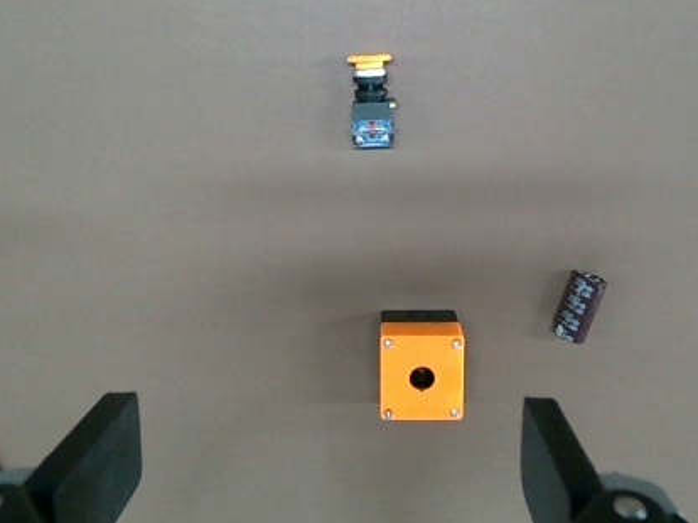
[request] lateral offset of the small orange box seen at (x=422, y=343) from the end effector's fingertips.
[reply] 5.0 centimetres right
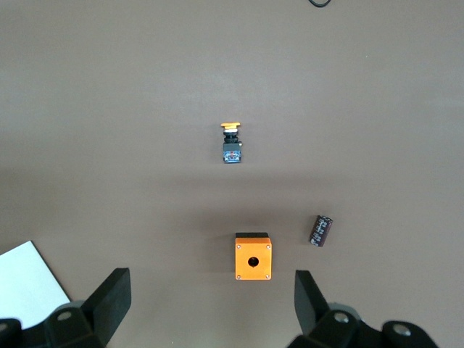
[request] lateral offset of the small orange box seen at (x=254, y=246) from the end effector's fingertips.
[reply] 5.4 centimetres right
